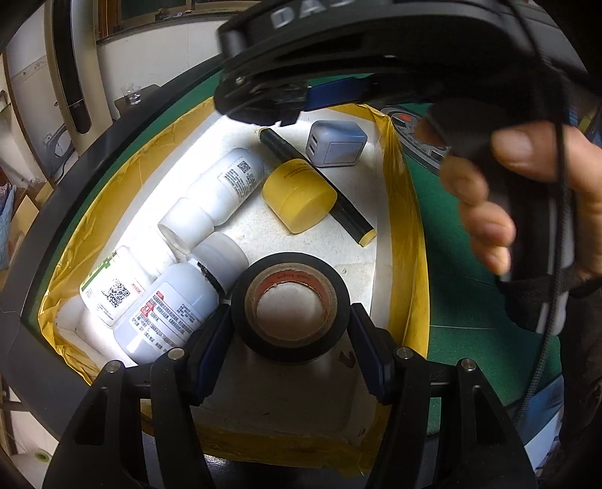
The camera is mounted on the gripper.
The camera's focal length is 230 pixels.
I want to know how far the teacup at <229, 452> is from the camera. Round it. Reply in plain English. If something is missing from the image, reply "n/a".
n/a
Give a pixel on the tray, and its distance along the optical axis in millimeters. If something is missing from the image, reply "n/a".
<398, 196>, 154 mm
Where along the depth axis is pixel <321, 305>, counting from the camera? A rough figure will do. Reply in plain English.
130 mm from the camera.
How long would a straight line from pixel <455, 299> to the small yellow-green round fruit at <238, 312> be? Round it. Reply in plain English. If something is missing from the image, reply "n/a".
n/a
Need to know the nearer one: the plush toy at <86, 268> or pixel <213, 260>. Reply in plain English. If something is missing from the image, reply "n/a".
n/a
